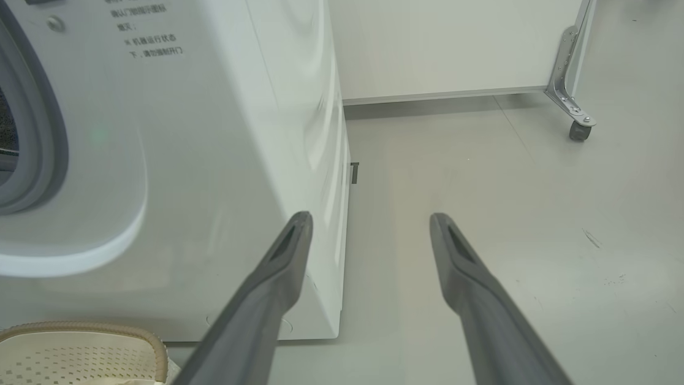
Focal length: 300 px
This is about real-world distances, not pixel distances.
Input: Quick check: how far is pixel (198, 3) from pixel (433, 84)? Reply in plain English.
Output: Pixel (198, 3) and pixel (433, 84) sit about 76.5 cm from each other.
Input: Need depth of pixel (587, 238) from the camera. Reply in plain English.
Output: The distance from the camera to pixel (587, 238) is 53.6 cm.
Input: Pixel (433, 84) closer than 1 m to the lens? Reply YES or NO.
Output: YES
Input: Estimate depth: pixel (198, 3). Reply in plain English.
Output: In camera coordinates, pixel (198, 3) has a depth of 14.6 cm.
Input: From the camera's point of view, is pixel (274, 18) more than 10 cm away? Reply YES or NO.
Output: YES
